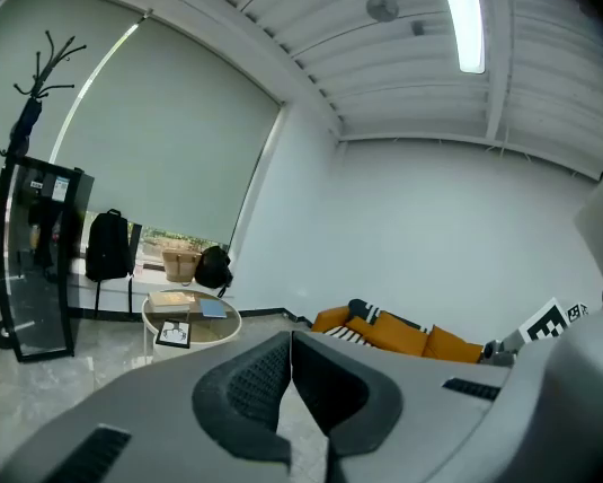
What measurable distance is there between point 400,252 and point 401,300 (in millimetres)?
553

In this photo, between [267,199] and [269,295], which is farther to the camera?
[269,295]

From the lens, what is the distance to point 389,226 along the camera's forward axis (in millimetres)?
1985

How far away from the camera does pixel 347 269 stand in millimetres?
2176

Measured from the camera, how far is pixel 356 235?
2199 millimetres

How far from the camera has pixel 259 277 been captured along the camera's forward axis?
1.98 metres

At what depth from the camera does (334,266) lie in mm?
2281

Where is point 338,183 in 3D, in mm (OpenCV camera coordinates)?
(565, -878, 2507)

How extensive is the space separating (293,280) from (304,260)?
348 mm

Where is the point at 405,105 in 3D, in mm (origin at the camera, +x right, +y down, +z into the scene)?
(1323, -1716, 1673)

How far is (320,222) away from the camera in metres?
2.54

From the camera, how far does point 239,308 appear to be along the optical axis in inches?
72.98

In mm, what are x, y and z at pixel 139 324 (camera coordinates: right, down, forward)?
(-1384, 705, 1013)

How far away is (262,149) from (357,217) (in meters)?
1.49

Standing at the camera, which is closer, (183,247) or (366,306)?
(183,247)

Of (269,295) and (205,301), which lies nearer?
(205,301)

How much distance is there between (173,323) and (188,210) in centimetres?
111.3

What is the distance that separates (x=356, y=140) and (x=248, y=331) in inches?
121.91

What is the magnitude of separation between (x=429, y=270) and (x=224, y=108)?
274.9cm

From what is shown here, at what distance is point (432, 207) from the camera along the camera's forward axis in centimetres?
173.4

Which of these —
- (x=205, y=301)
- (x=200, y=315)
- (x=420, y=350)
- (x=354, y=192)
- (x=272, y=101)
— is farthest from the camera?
(x=354, y=192)

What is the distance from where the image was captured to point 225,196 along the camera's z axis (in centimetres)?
169.6

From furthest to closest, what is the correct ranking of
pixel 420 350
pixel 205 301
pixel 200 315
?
pixel 420 350, pixel 205 301, pixel 200 315
